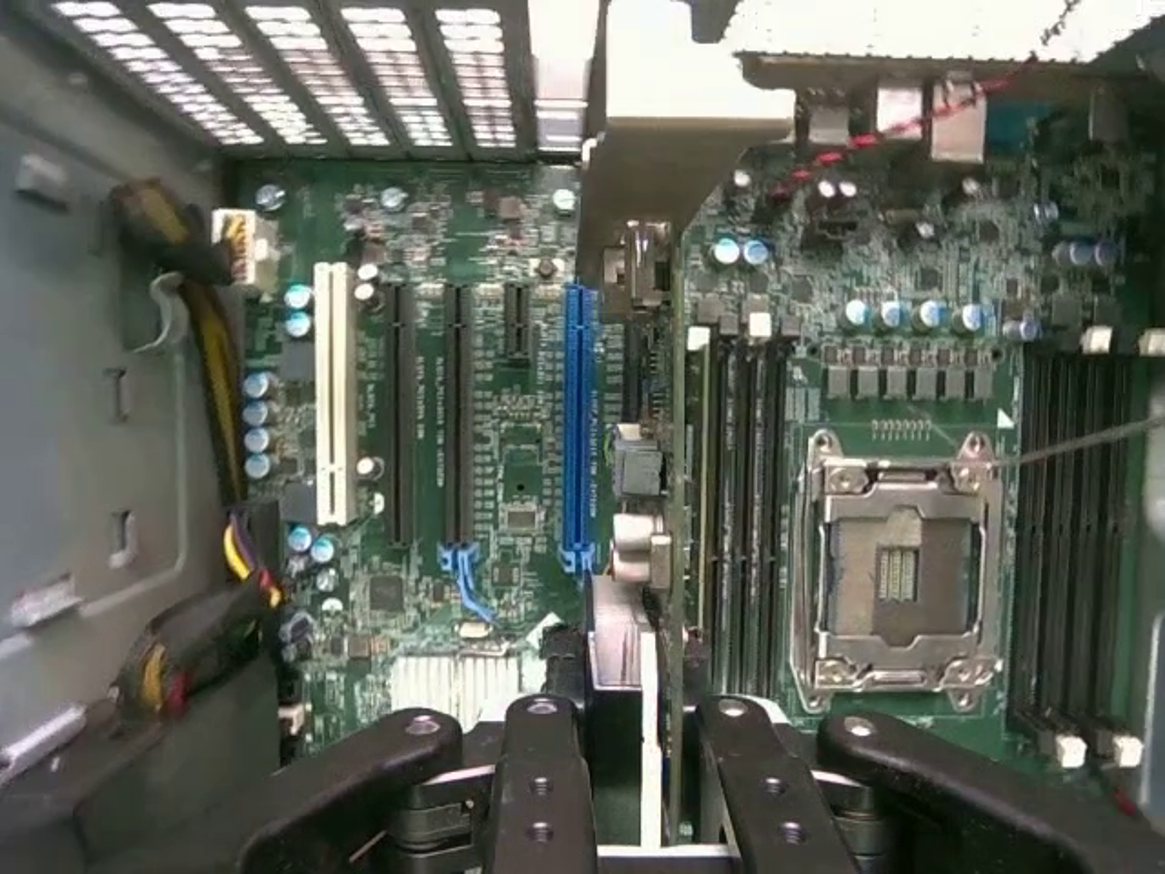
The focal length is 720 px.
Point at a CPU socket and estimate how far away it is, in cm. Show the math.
Pixel: (896, 536)
Edge pixels: (895, 691), (897, 458)
Size in pixels = √((897 - 895)² + (691 - 458)²) = 233 px
Actual size ≈ 8.4 cm
Distance = focal length × actual size / size in pixels = 720 × 8.4 / 233 = 26.0 cm
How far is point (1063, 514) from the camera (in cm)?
25.6
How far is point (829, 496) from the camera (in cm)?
25.0
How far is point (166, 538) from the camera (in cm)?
21.1
